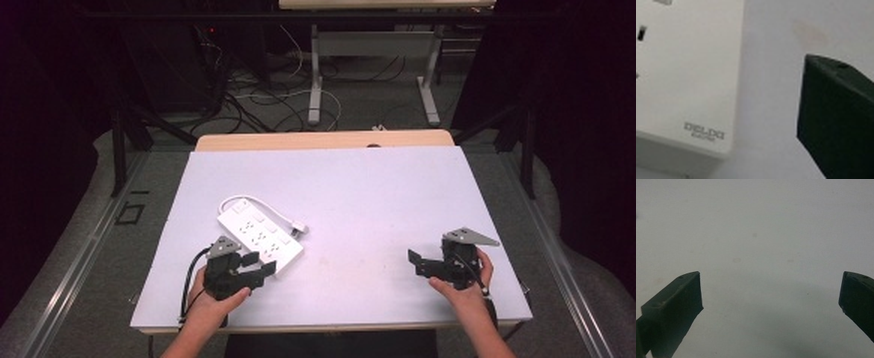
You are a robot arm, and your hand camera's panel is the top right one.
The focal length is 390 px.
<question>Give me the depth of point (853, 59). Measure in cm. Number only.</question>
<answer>22.8</answer>
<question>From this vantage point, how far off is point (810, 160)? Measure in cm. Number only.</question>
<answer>18.1</answer>
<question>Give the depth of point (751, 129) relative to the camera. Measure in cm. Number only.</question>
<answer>17.6</answer>
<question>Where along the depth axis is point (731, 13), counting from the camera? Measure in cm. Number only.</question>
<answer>17.5</answer>
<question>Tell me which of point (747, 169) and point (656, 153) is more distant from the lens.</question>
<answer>point (747, 169)</answer>
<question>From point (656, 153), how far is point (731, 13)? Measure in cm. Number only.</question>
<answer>7.3</answer>
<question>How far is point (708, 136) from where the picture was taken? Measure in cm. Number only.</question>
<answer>13.7</answer>
